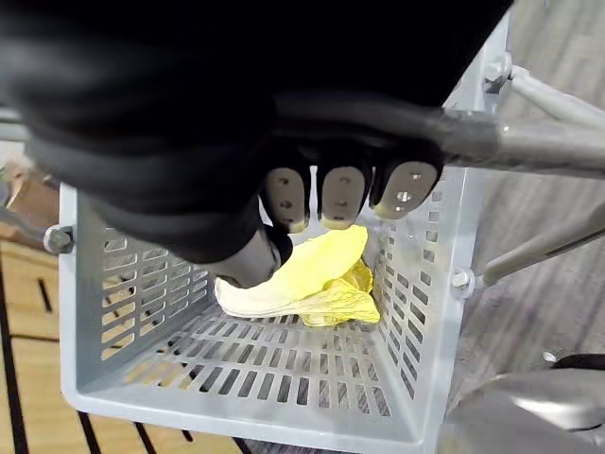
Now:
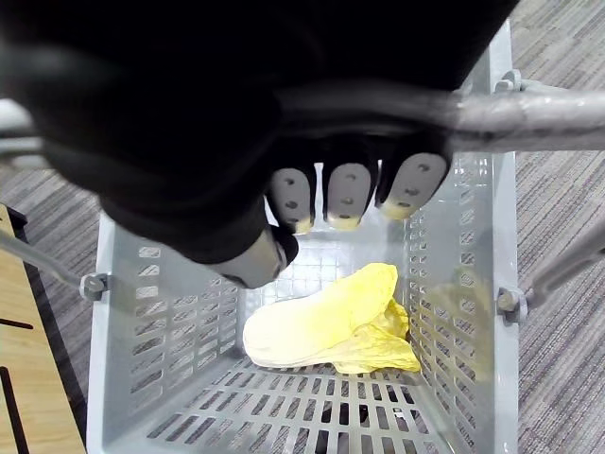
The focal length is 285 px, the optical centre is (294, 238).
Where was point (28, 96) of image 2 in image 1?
on the gripper
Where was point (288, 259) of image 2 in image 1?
on the gripper
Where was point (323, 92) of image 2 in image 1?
on the gripper
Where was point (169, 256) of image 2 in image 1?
hidden
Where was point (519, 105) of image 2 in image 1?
moved
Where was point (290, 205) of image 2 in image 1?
on the gripper
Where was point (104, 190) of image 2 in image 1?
on the gripper
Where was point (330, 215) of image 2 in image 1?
on the gripper
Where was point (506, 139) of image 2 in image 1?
on the gripper
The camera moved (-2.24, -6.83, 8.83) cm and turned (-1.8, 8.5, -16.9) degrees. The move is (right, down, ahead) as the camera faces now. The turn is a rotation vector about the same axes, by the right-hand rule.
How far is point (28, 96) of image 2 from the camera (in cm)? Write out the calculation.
In image 1: it moves with the camera, so can't triangulate
Depth by eye ≈ 4.5 cm
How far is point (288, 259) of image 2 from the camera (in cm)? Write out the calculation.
In image 1: it moves with the camera, so can't triangulate
Depth by eye ≈ 12.0 cm
